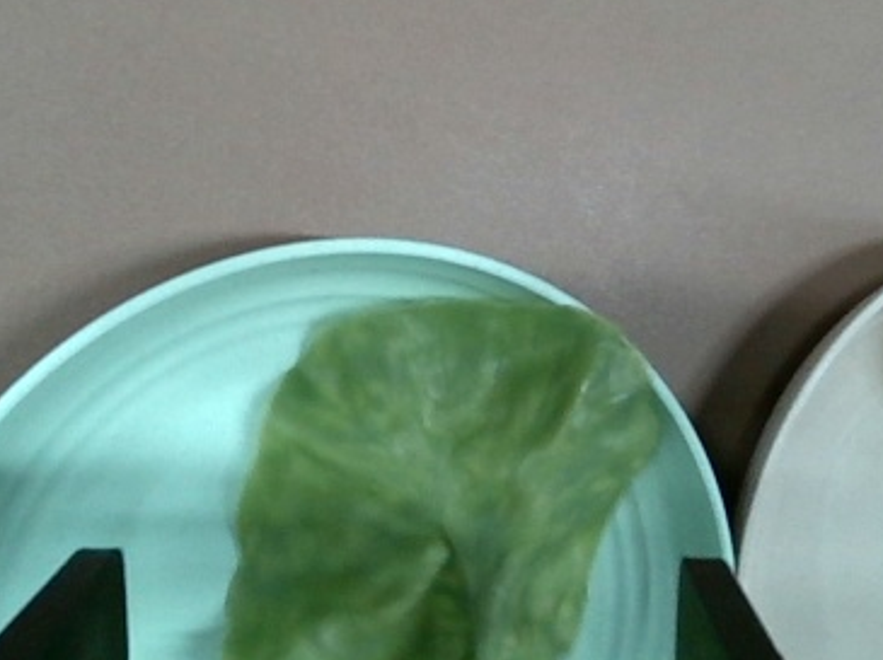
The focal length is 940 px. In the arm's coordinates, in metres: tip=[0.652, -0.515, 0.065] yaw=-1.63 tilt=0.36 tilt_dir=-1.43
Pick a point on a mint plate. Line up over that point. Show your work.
Mint plate: at (47, 458)
Where the gripper would land: (343, 524)
Error right in the picture ≈ -0.060 m
Error up in the picture ≈ 0.020 m
Picture right, in the arm's axes = (cos(yaw), sin(yaw)) = (cos(-1.63), sin(-1.63)) = (-0.059, -0.998)
Picture up, in the arm's axes = (-sin(yaw), cos(yaw)) = (0.998, -0.059)
Move = error right × picture right + error up × picture up = -0.060 × (-0.059, -0.998) + 0.020 × (0.998, -0.059) = (0.024, 0.059) m
Goal = tip + move = (0.652, -0.515) + (0.024, 0.059) = (0.676, -0.456) m
Distance to move = √(0.024² + 0.059²) = 0.064 m
Lined up before the move (within 0.02 m)? 0.064 ≥ 0.02, so no
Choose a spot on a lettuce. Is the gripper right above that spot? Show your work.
Lettuce: at (436, 535)
Where the gripper would land: (343, 524)
Error right in the picture ≈ 0.021 m
Error up in the picture ≈ -0.004 m
Picture right, in the arm's axes = (cos(yaw), sin(yaw)) = (cos(-1.63), sin(-1.63)) = (-0.059, -0.998)
Picture up, in the arm's axes = (-sin(yaw), cos(yaw)) = (0.998, -0.059)
Move = error right × picture right + error up × picture up = 0.021 × (-0.059, -0.998) + (-0.004) × (0.998, -0.059) = (-0.005, -0.021) m
Goal = tip + move = (0.652, -0.515) + (-0.005, -0.021) = (0.647, -0.536) m
Distance to move = √((-0.005)² + (-0.021)²) = 0.022 m
Lined up (within 0.02 m)? 0.022 ≥ 0.02, so no
